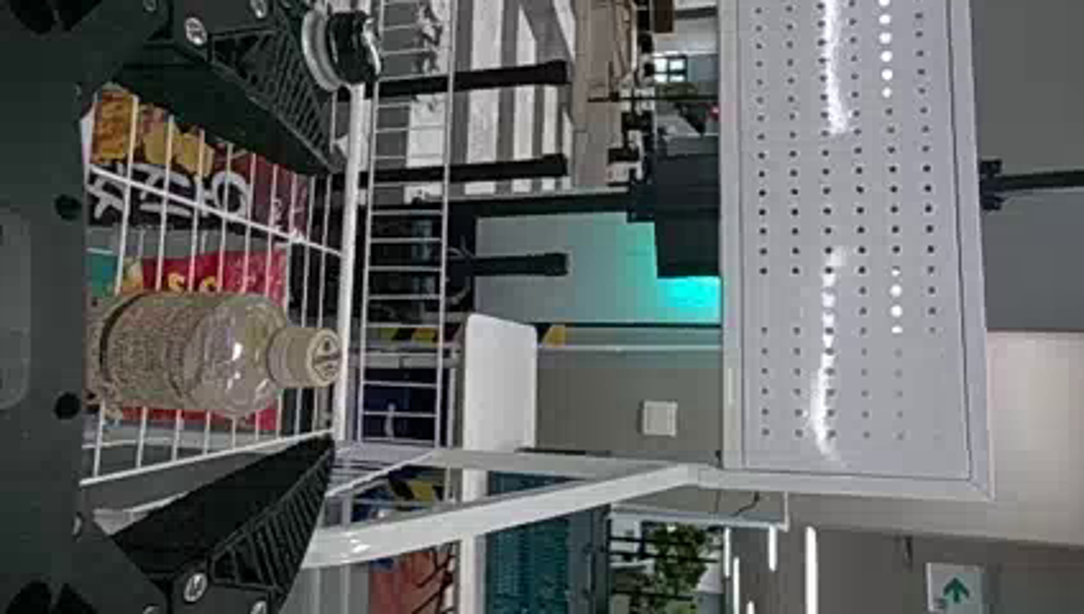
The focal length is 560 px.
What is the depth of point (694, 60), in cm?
781.8
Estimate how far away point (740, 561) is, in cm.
292.7
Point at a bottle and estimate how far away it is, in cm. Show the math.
Pixel: (208, 351)
Opposite edges: (213, 410), (216, 295)
Size in pixels = sqrt((216 - 213)**2 + (410 - 295)**2) = 115 px
Real size ~ 5.5 cm
Depth = focal length * real size / size in pixels = 560 * 5.5 / 115 = 26.8 cm
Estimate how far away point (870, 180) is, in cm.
43.4
